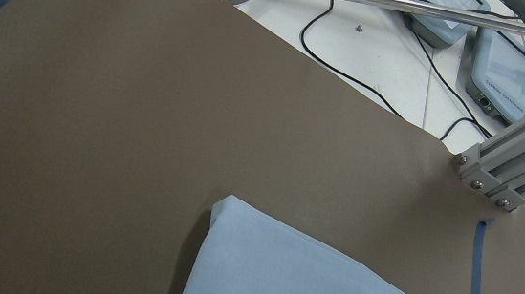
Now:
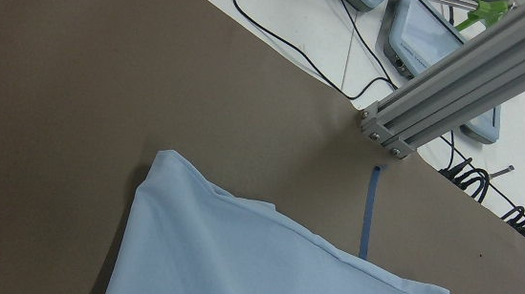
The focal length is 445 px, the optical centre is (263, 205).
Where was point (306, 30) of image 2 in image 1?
[380, 69]
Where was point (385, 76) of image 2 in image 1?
[470, 117]
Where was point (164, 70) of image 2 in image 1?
[231, 113]
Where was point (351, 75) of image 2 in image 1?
[432, 116]
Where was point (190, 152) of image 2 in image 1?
[261, 207]
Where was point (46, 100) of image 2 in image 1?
[96, 150]
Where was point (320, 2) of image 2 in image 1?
[394, 40]
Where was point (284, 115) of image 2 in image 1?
[369, 161]
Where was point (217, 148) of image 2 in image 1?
[293, 202]
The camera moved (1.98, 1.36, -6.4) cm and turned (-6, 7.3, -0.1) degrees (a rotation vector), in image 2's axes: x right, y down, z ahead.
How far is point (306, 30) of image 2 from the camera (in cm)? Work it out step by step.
Match in image 1: (380, 69)
Lens distortion: small
With the camera's turn undone = (380, 69) rotated by (6, -7.3, 0.1) degrees = (325, 21)
Disparity in x = 325 − 306 = 19 px
Pixels from centre = 325 − 263 = 62 px
Depth = (focal length × move right − pixels from centre × move ahead) / disparity = (445 × 1.98 − 62 × (-6.4)) / 19 = (881.1 − (-396.8)) / 19 = 1277.9 / 19 = 67.3 cm
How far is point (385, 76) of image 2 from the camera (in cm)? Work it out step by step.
Match in image 1: (470, 117)
Lens distortion: small
With the camera's turn undone = (470, 117) rotated by (6, -7.3, 0.1) degrees = (409, 73)
Disparity in x = 409 − 385 = 24 px
Pixels from centre = 409 − 263 = 146 px
Depth = (focal length × move right − pixels from centre × move ahead) / disparity = (445 × 1.98 − 146 × (-6.4)) / 24 = (881.1 − (-934.4)) / 24 = 1815.5 / 24 = 75.6 cm
